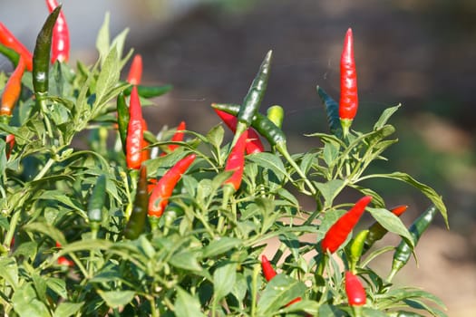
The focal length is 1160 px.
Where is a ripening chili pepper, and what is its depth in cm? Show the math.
Position in the image: (348, 83)
Endpoints: (345, 134), (349, 28)
Size in the image = √((349 - 345)² + (134 - 28)²) = 106 px
Physical size ≈ 5.6 cm
Distance from the camera = focal length · physical size / size in the image = 1160 · 5.6 / 106 = 61.3 cm
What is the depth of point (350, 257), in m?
0.568
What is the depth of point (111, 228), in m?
0.575
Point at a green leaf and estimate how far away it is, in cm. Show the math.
Position in the image: (419, 187)
Endpoints: (369, 175), (447, 213)
Size in the image = √((447 - 369)² + (213 - 175)²) = 87 px
Physical size ≈ 4.3 cm
Distance from the camera = focal length · physical size / size in the image = 1160 · 4.3 / 87 = 57.3 cm
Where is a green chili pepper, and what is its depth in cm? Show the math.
Position in the image: (43, 58)
Endpoints: (40, 108), (56, 6)
Size in the image = √((56 - 40)² + (108 - 6)²) = 103 px
Physical size ≈ 5.3 cm
Distance from the camera = focal length · physical size / size in the image = 1160 · 5.3 / 103 = 59.7 cm
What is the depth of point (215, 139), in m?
0.571
